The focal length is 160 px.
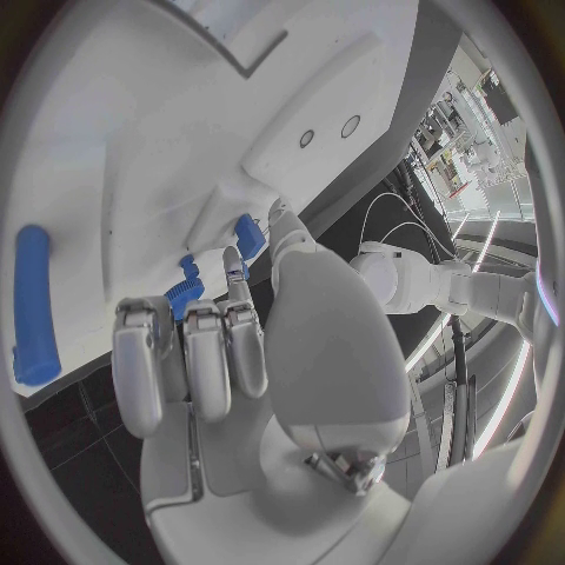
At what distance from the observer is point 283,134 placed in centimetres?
8.1

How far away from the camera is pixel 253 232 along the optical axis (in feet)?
0.403

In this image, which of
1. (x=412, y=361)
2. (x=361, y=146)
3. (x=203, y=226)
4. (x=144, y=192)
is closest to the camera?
(x=144, y=192)

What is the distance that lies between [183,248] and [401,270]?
34.4 cm

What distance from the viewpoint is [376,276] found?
0.737 ft

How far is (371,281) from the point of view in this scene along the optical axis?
22.7cm

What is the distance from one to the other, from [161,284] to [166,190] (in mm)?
97

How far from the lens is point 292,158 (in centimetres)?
10.7

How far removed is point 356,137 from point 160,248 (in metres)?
0.201

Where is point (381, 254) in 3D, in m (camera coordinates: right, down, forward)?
(0.171, -0.036, 0.226)

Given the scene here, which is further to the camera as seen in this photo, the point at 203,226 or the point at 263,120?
the point at 203,226

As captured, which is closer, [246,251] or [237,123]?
[237,123]

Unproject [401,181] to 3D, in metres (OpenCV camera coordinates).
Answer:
(0.550, -0.356, 0.521)

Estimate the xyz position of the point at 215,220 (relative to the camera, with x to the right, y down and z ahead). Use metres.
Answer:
(-0.047, -0.038, 0.113)

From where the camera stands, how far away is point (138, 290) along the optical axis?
0.354 ft

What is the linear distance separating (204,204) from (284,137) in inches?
2.49

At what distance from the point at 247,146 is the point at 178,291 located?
5.50 inches

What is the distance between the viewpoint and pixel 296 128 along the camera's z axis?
8.2cm

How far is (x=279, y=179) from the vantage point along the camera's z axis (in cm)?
12.2

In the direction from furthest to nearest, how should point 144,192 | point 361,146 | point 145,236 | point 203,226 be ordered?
point 361,146, point 203,226, point 145,236, point 144,192

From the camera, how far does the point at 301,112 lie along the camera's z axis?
0.236 feet

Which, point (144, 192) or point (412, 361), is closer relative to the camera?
point (144, 192)
